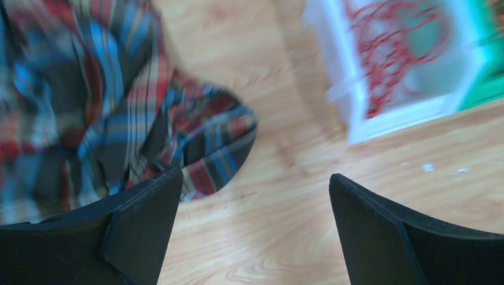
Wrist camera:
In which lateral direction, left or right, does the plaid cloth at <109, 118> sit relative to the gripper?
Answer:
left
how far forward along the approach axis is the plaid cloth at <109, 118> relative to the finger tips
No need to be exact. Spell it out.
Answer:
eight centimetres
